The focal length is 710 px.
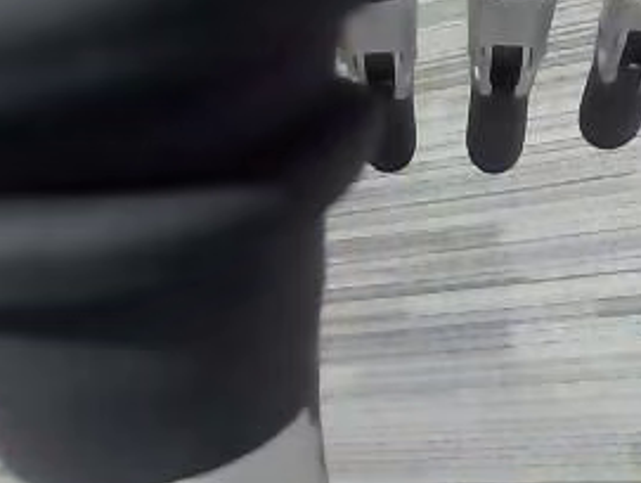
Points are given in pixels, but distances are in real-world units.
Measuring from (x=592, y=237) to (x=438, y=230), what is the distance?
14.8cm

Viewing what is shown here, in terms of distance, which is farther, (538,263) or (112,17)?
(538,263)

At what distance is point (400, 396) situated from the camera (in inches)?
25.72

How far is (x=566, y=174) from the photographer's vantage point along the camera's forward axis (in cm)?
64.5

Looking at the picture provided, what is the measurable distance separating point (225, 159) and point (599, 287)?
61.0 centimetres

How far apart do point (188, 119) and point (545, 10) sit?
0.346ft

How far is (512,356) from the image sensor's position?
615 millimetres

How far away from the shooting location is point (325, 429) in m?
0.677

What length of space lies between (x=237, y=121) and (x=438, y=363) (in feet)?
2.033

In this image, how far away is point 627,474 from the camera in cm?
53.6

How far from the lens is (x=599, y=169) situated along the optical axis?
635 mm

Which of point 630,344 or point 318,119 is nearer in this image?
point 318,119

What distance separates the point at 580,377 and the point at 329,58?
0.588 metres

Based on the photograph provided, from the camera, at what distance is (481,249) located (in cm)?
66.5

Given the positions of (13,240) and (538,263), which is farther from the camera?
(538,263)

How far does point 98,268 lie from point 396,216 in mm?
682

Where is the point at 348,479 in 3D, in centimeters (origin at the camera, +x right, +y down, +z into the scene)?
(2.6, 22.1, 64.7)

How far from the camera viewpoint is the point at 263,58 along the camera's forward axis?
0.047 metres

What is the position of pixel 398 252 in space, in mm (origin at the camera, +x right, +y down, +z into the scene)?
(78, 10, 707)

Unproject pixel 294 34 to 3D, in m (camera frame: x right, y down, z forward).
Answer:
(-0.001, -0.013, 0.047)

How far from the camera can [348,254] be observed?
73.5 centimetres
